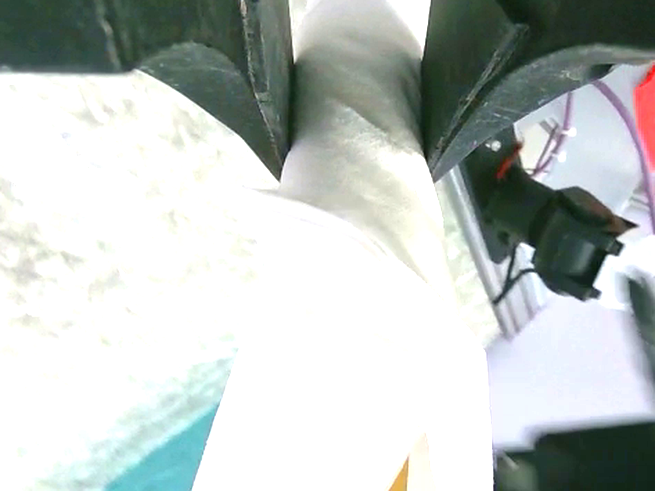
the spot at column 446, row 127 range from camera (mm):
103
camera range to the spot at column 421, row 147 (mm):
122
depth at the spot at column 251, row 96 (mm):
85
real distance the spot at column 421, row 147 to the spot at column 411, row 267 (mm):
34
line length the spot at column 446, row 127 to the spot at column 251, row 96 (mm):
39
